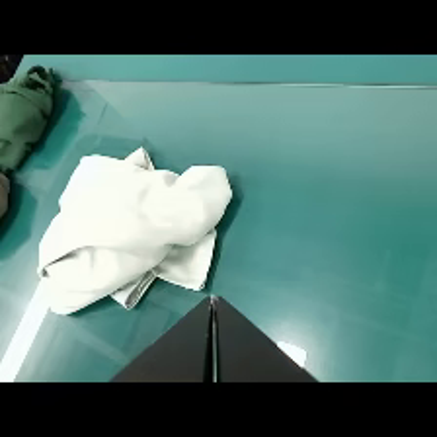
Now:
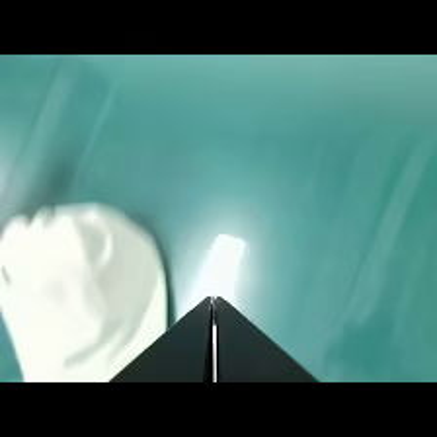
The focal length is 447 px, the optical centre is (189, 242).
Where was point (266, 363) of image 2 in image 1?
on the gripper
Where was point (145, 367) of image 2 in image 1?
on the gripper
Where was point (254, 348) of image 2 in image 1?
on the gripper
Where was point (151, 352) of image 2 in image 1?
on the gripper
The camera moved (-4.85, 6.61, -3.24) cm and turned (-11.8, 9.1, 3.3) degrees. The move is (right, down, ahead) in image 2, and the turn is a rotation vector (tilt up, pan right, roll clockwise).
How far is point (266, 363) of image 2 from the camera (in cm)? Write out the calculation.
Same point in image 1: it moves with the camera, so can't triangulate
Estimated depth ≈ 11.4 cm
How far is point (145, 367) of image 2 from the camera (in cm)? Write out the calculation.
Same point in image 1: it moves with the camera, so can't triangulate
Estimated depth ≈ 11.0 cm
